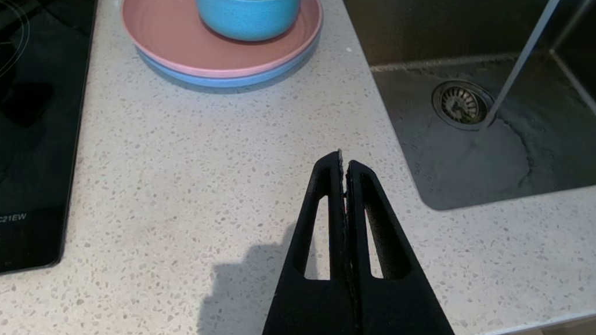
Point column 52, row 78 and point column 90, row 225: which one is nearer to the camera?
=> point column 90, row 225
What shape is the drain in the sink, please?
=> Round
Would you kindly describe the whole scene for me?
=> A black gripper reaches over a pale, speckled kitchen counter and casts a shadow on it. A blue bowl sits on a pink plate stacked on a blue one at the top, with a black glossy panel like a cooktop on the left. On the right, a thin stream of water runs into a dark sink near its drain.
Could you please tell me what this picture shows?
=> It shows a speckled light countertop with a blue bowl on stacked plates, between a black cooktop and a sink with running water, with a black gripper in the foreground.
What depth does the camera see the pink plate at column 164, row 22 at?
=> 375 millimeters
